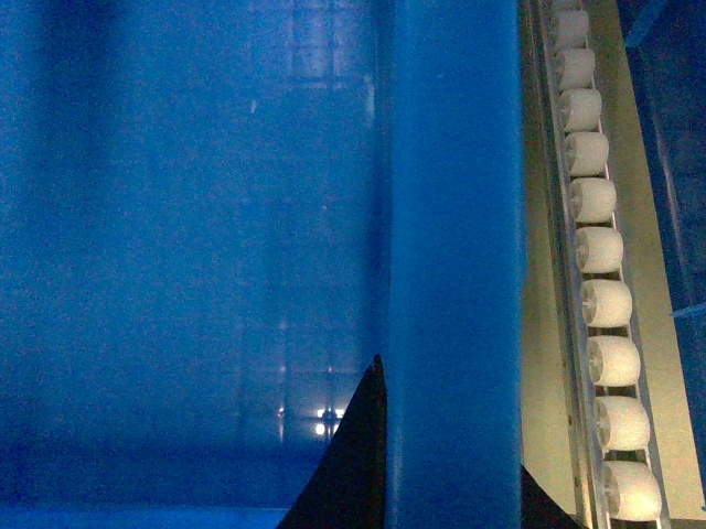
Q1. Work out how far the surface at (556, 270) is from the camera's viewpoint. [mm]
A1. About 277 mm.

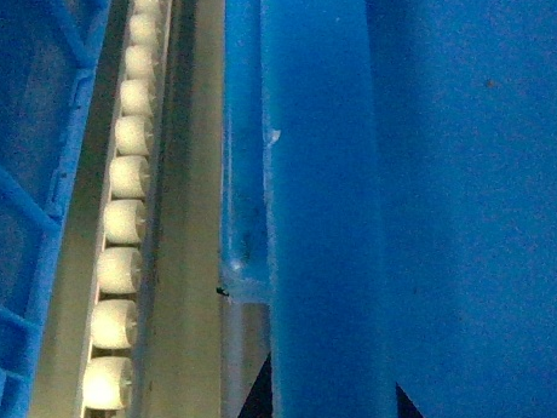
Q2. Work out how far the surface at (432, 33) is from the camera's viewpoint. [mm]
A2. About 256 mm.

